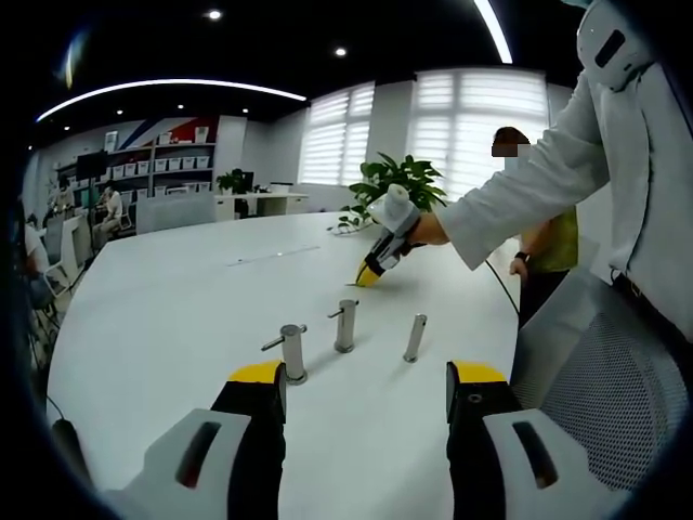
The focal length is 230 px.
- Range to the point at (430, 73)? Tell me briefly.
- Maybe 211 centimeters.
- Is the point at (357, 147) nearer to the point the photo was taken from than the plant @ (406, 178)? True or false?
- false
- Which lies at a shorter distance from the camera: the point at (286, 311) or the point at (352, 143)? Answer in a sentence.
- The point at (286, 311) is in front.
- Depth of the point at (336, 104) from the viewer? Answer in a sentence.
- The camera is 324 centimeters from the point at (336, 104).
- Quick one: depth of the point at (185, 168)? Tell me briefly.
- 335 centimeters, roughly.
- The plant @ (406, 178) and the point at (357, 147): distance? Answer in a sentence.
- I get 261 centimeters.
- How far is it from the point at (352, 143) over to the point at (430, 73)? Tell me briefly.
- Straight line: 162 centimeters.
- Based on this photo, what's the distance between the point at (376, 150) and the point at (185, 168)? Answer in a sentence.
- It comes to 389 centimeters.
